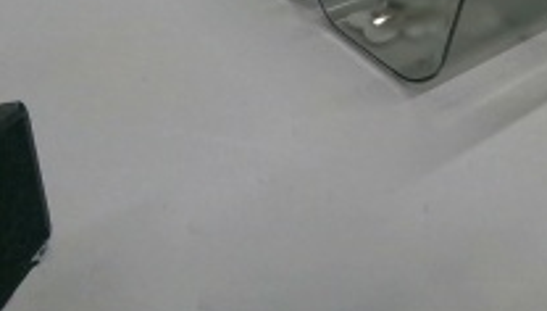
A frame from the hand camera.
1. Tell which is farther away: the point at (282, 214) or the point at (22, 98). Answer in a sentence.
The point at (22, 98) sits farther back.
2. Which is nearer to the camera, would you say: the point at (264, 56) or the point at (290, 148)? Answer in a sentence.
The point at (290, 148) is nearer the lens.
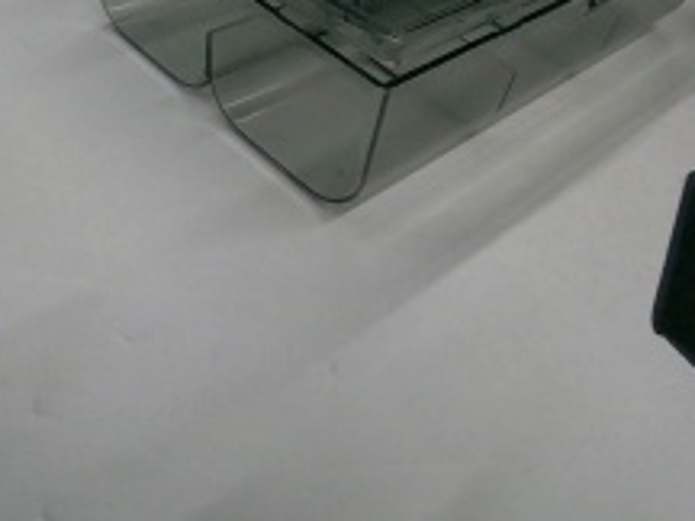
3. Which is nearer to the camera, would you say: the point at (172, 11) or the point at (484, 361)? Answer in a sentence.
The point at (484, 361) is nearer the lens.
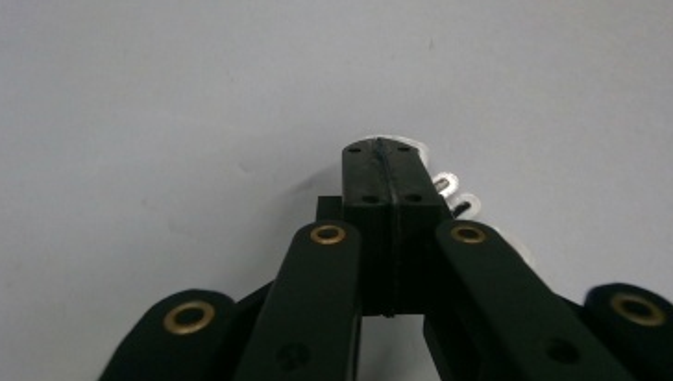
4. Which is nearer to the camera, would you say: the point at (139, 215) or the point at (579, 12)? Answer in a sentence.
The point at (139, 215) is nearer the lens.
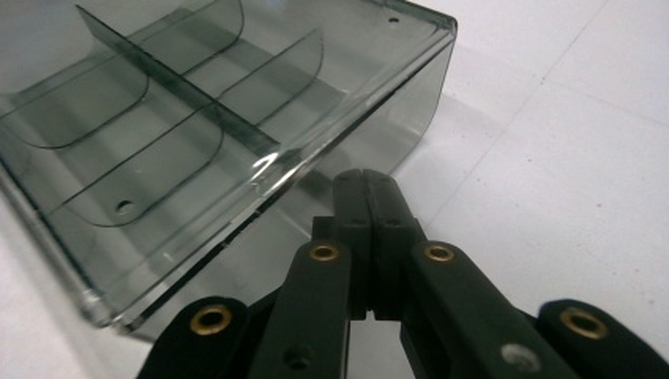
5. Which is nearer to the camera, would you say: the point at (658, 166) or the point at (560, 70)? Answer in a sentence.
The point at (658, 166) is nearer the lens.
